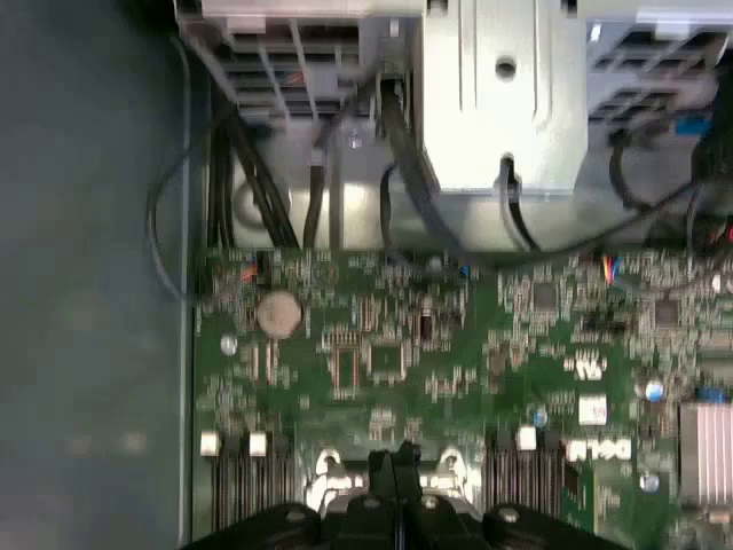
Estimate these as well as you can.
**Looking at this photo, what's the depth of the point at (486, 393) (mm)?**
about 211mm

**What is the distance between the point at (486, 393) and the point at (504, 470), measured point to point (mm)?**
about 35mm

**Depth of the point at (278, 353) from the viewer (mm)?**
about 210mm

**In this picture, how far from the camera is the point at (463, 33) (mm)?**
about 131mm

